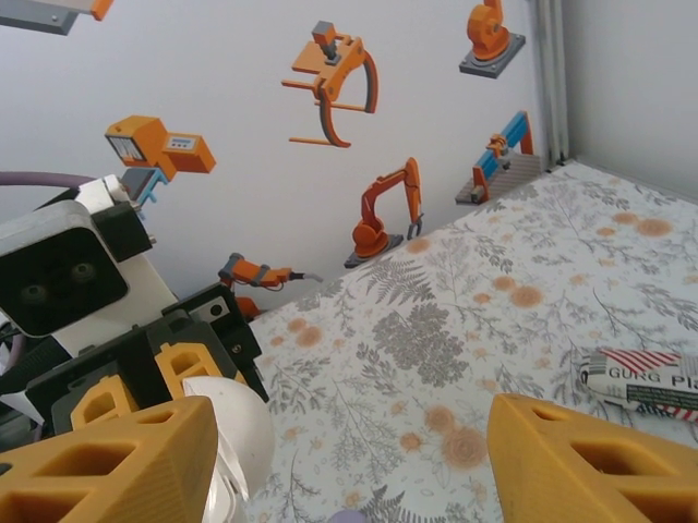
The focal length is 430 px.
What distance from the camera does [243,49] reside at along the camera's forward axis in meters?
0.599

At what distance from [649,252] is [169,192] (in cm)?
67.4

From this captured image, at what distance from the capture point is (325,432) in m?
0.496

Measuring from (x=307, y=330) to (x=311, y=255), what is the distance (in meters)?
0.177

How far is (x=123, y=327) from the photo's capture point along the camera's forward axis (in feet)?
0.673

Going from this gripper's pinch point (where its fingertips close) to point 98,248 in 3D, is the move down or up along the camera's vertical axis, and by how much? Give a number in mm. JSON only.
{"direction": "up", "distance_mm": 39}

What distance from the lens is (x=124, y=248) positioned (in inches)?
7.28

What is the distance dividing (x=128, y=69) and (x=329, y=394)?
502 mm

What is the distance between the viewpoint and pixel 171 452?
0.073 metres

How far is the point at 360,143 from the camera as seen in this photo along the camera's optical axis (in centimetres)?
71.7

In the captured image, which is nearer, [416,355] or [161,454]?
[161,454]

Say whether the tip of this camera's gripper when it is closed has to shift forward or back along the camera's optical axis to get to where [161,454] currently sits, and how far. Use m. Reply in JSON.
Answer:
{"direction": "back", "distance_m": 0.024}

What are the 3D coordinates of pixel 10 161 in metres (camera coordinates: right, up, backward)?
(-0.455, 0.132, -0.570)

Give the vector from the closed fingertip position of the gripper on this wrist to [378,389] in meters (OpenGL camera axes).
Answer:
(0.034, -0.122, -0.425)

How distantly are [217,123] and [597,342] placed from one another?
1.886 feet

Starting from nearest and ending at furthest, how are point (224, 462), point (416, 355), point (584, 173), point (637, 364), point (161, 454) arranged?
point (161, 454) < point (224, 462) < point (637, 364) < point (416, 355) < point (584, 173)

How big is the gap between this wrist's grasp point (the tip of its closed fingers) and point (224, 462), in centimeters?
4.9

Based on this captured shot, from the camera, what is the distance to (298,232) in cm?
75.5

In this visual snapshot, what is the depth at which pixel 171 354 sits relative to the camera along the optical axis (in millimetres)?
177

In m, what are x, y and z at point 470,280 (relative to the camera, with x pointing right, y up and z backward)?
(0.173, -0.029, -0.617)

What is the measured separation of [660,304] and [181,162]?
25.69 inches

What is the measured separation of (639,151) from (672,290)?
32.7cm

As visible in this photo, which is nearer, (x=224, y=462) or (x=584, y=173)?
(x=224, y=462)

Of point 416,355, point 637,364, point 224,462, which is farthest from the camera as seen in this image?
point 416,355

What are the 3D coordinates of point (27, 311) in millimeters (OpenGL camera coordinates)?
(-124, -19, -164)

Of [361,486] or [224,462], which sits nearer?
[224,462]

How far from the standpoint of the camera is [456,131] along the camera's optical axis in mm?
763
